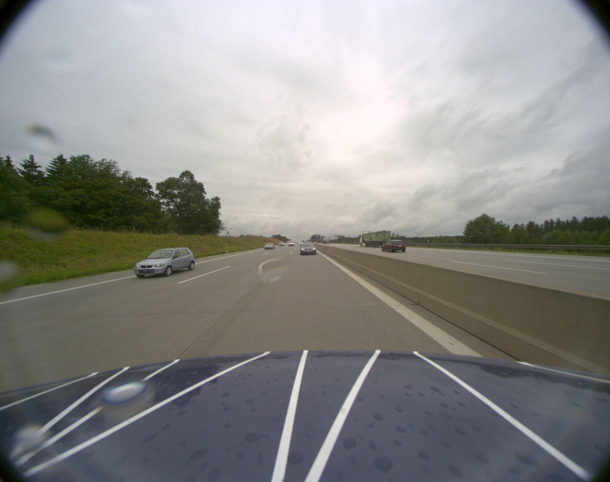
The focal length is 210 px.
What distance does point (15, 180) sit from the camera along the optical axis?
20488 millimetres

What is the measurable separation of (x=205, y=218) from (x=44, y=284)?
49.4 metres

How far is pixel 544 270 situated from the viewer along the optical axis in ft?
35.1

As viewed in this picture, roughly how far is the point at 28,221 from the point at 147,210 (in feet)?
47.4

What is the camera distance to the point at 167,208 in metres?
53.2

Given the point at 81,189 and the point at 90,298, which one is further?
the point at 81,189

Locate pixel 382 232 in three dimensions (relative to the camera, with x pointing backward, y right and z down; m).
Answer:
(-41.31, 14.64, -2.06)

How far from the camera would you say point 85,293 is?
8055 millimetres

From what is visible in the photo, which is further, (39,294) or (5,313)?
(39,294)

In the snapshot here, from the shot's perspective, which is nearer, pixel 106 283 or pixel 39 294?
pixel 39 294

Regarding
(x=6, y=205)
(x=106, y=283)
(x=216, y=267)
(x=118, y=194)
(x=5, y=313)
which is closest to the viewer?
(x=5, y=313)

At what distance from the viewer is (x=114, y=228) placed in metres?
31.0

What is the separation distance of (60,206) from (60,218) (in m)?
3.90

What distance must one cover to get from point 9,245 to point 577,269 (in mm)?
31549

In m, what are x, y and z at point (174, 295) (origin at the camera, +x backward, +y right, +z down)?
(-7.23, -4.46, 1.75)

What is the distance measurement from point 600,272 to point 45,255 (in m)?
31.8

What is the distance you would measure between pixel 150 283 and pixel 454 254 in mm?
24686

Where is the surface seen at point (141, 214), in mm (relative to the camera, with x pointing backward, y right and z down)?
(-34061, -26273, -4580)

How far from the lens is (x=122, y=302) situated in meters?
6.59

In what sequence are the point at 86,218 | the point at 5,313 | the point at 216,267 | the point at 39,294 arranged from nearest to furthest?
the point at 5,313 < the point at 39,294 < the point at 216,267 < the point at 86,218

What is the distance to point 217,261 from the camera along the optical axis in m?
20.3

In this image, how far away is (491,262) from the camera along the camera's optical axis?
14654 millimetres

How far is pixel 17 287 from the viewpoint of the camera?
9.75 meters
